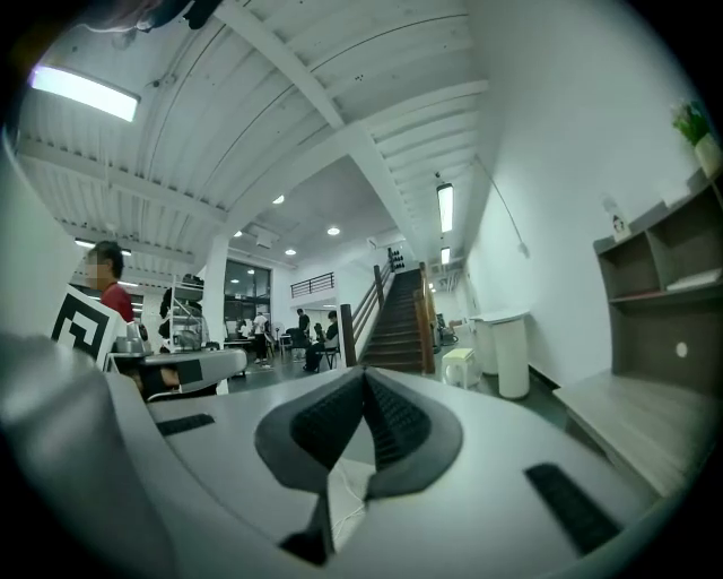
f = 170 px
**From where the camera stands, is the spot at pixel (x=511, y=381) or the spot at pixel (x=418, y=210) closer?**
The spot at pixel (x=511, y=381).

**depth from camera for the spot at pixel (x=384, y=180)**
It's 165 centimetres away.

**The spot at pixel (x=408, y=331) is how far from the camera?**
Close to 308 centimetres.

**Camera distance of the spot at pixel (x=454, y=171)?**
I'd estimate 175 centimetres.

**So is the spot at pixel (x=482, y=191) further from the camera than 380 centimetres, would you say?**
No.

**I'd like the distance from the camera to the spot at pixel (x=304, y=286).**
I'd estimate 494 centimetres.

